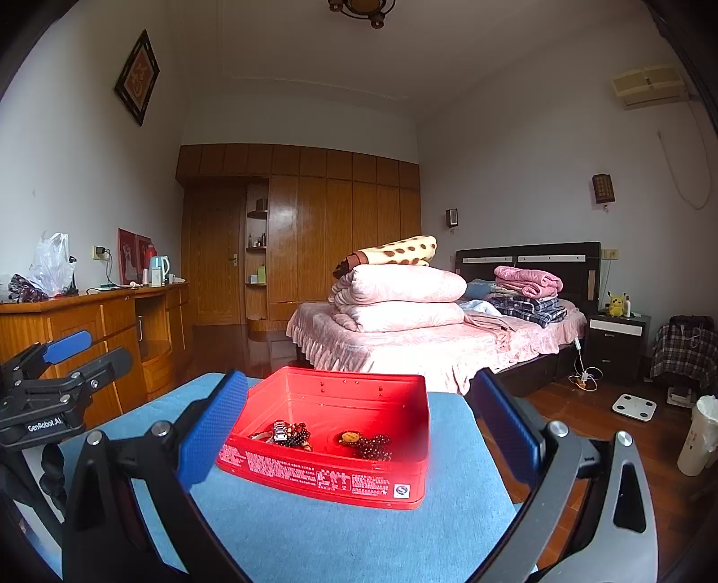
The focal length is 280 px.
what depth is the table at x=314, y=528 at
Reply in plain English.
Somewhere near 0.18 m.

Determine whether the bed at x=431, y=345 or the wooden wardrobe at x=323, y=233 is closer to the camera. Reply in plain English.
Closer: the bed

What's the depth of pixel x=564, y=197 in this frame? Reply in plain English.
The depth is 1.89 m.

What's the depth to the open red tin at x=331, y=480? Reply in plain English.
It's about 0.22 m away.

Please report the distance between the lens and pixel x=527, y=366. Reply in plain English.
It's 1.32 m away.

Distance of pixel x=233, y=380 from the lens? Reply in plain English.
The camera is 0.10 m from pixel x=233, y=380.

